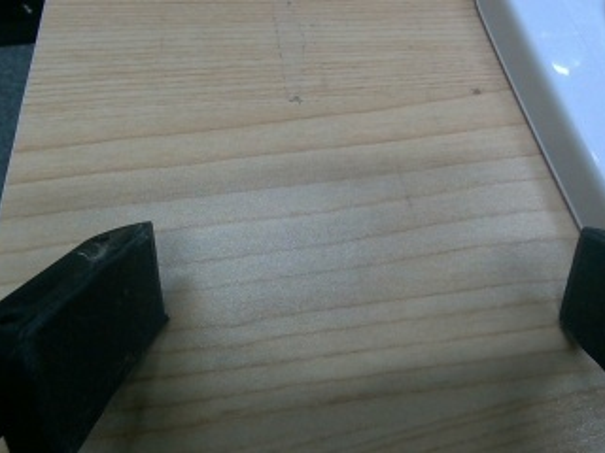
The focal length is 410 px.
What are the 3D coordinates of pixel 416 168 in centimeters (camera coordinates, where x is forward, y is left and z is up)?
(11.1, -3.1, 1.6)

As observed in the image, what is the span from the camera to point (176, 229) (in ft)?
0.351

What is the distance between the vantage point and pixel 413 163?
112 mm

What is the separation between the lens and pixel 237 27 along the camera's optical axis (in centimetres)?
13.7

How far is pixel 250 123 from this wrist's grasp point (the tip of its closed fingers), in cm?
4.9

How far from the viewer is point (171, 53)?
0.133 metres

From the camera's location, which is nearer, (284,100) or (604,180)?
(604,180)

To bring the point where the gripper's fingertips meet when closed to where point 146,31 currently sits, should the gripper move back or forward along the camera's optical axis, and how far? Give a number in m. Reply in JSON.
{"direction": "forward", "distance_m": 0.025}

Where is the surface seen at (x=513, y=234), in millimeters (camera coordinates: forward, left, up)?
(102, -54, -2)

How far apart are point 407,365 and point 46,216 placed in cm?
9.8

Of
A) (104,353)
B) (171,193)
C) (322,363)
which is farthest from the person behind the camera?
(171,193)

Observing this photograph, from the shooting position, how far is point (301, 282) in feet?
0.326

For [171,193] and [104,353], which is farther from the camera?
[171,193]

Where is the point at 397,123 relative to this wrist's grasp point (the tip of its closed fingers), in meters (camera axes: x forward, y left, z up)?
(0.005, -0.012, 0.037)

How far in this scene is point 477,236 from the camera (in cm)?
10.2

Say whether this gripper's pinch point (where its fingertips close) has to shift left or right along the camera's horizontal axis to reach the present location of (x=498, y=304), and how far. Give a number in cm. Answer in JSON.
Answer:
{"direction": "right", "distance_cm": 3.1}

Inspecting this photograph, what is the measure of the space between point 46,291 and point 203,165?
0.058 meters

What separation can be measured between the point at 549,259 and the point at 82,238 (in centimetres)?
11.8

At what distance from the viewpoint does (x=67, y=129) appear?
0.399 feet

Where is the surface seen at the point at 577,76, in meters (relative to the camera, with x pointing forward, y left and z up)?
(0.113, -0.079, 0.043)

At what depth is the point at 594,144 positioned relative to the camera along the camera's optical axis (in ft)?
0.339

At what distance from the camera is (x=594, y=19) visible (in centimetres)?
12.2

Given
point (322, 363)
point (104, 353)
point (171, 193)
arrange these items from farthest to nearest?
point (171, 193) > point (322, 363) > point (104, 353)

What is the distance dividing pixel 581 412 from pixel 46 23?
0.189m

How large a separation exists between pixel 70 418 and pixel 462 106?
0.119 m

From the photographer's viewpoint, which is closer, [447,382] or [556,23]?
[447,382]

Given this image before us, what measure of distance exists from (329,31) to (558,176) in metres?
0.083
